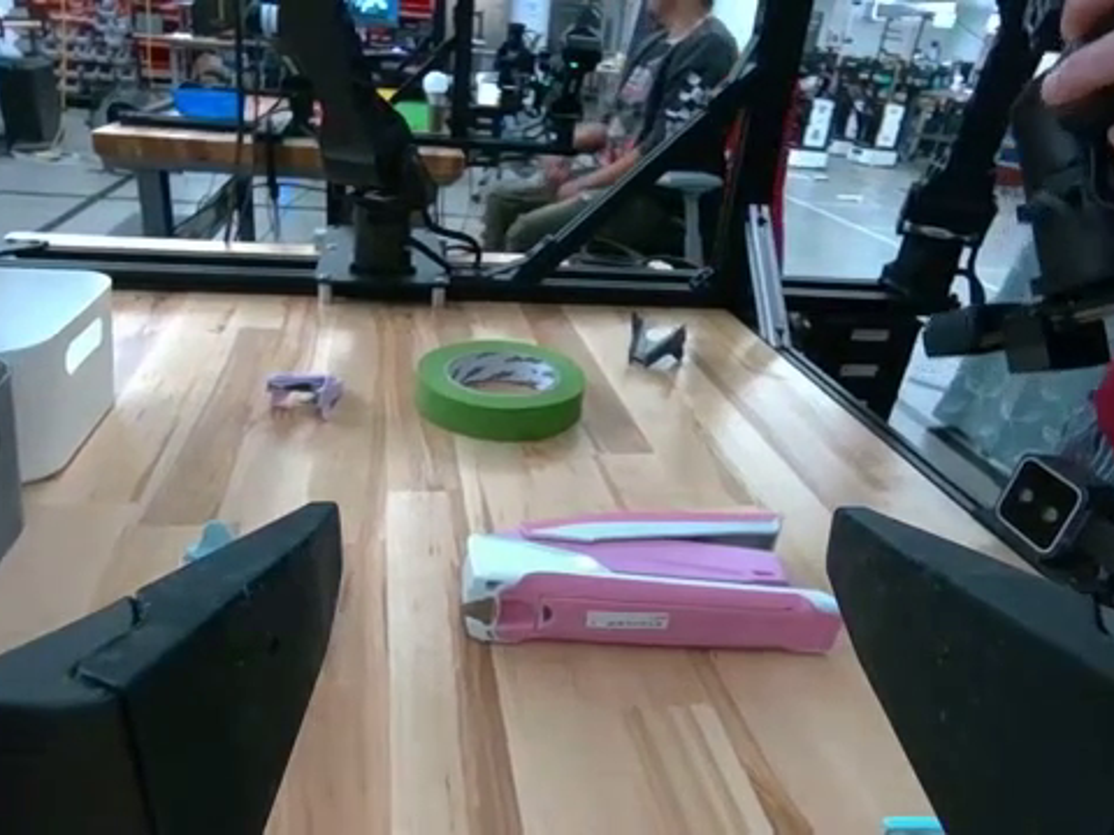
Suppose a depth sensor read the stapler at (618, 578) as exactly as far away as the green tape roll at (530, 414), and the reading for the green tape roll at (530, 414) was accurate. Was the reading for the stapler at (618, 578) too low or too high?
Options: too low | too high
too high

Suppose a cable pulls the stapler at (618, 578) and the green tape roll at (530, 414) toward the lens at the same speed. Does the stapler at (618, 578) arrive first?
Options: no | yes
yes

